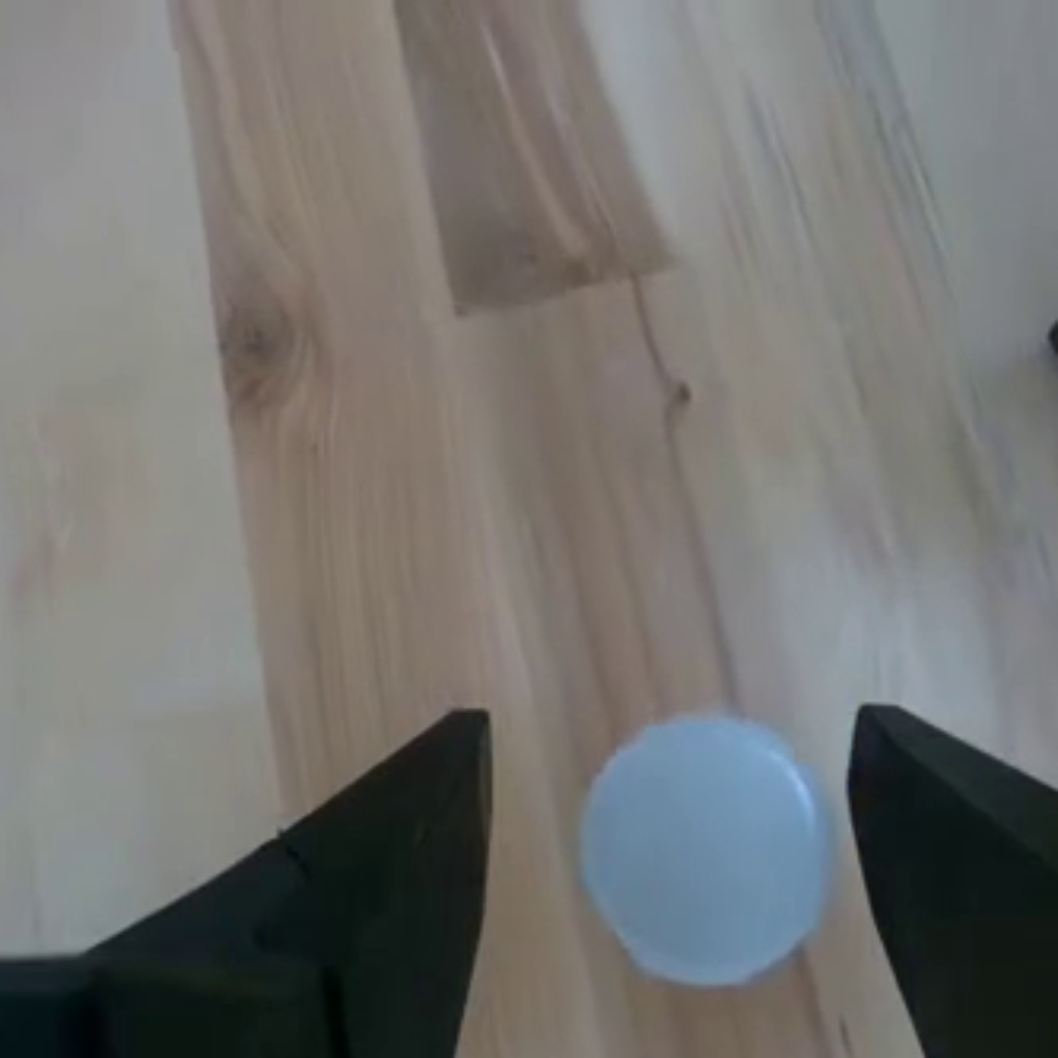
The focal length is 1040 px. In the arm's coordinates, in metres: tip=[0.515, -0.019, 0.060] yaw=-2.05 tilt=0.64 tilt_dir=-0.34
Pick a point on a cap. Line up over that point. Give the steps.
Cap: at (710, 849)
Going straight down, the gripper lands at: (675, 753)
Error right in the image ≈ 0.003 m
Error up in the image ≈ -0.010 m
Image right, in the arm's axes = (cos(yaw), sin(yaw)) = (cos(-2.05), sin(-2.05)) = (-0.461, -0.887)
Image up, in the arm's axes = (-sin(yaw), cos(yaw)) = (0.887, -0.461)
Move = error right · image right + error up · image up = 0.003 · (-0.461, -0.887) + (-0.010) · (0.887, -0.461) = (-0.010, 0.002) m
Goal = tip + move = (0.515, -0.019) + (-0.010, 0.002) = (0.505, -0.017) m
Length of the move = √((-0.010)² + 0.002²) = 0.010 m
Lined up to begin with (within 0.02 m)? 0.010 < 0.02, so yes
